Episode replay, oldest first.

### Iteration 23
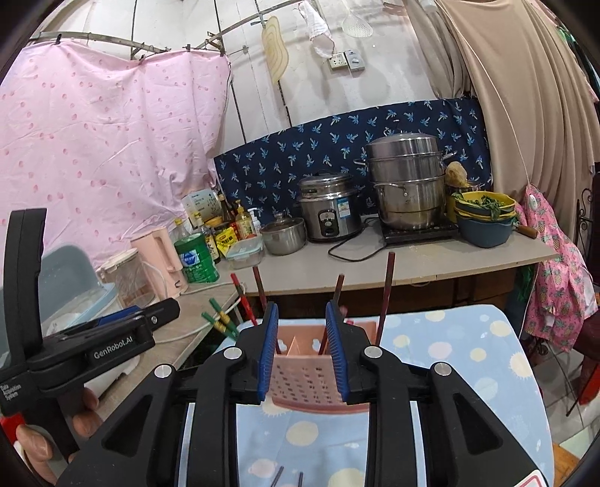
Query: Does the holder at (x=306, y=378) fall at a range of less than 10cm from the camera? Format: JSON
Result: {"estimate": false}
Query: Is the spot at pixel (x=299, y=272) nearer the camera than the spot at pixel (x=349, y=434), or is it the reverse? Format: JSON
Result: {"estimate": "spot at pixel (x=349, y=434)"}

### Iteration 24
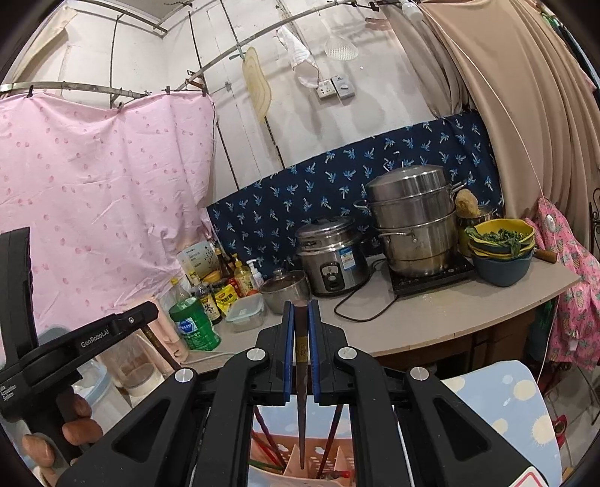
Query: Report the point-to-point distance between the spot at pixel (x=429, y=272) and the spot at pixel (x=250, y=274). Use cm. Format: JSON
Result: {"estimate_cm": 74.7}
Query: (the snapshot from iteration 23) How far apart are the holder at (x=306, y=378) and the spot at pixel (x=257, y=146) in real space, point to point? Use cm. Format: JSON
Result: {"estimate_cm": 110.9}
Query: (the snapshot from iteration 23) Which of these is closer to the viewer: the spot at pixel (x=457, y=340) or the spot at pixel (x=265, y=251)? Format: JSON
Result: {"estimate": "spot at pixel (x=457, y=340)"}

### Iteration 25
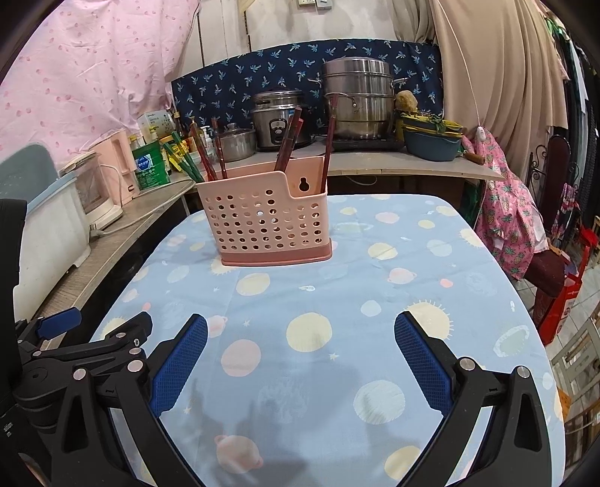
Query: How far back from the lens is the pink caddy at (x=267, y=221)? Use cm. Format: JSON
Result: {"estimate_cm": 32.0}
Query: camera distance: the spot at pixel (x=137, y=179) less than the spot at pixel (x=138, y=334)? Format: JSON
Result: {"estimate": false}
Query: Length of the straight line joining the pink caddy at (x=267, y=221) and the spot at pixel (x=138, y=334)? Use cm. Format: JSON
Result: {"estimate_cm": 23.5}
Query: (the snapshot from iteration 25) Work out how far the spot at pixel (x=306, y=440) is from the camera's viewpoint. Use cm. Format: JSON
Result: {"estimate_cm": 15.4}
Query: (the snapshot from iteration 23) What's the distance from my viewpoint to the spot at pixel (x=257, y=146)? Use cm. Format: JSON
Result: {"estimate_cm": 109.7}
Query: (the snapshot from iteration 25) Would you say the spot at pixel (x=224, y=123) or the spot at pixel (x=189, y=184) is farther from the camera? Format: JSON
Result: {"estimate": "spot at pixel (x=224, y=123)"}
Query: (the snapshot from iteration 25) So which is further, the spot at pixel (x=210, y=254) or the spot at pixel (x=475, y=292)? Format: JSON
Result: {"estimate": "spot at pixel (x=210, y=254)"}
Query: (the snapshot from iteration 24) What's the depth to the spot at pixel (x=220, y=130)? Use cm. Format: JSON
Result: {"estimate_cm": 112.3}
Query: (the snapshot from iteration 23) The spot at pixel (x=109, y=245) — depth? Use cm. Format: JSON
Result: {"estimate_cm": 59.0}
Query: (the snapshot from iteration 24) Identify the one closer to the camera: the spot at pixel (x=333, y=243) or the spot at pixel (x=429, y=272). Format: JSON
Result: {"estimate": "spot at pixel (x=429, y=272)"}
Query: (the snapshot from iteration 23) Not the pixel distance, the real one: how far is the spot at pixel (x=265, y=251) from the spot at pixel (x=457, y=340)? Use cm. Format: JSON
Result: {"estimate_cm": 81.7}
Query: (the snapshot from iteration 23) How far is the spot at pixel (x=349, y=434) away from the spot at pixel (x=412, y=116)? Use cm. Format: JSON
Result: {"estimate_cm": 115.7}
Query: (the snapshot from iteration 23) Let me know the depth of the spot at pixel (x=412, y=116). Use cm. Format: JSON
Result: {"estimate_cm": 84.9}
